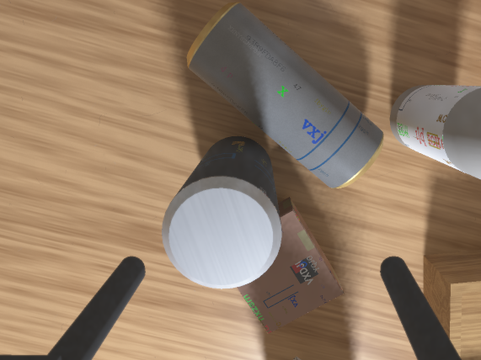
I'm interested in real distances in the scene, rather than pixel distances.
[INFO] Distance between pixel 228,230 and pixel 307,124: 3.9 inches
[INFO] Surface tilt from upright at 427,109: 0 degrees
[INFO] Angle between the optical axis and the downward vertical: 15 degrees
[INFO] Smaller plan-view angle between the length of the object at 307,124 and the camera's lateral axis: 40 degrees
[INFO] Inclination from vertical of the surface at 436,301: 0 degrees
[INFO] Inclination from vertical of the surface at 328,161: 63 degrees
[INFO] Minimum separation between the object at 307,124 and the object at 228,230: 0.4 inches
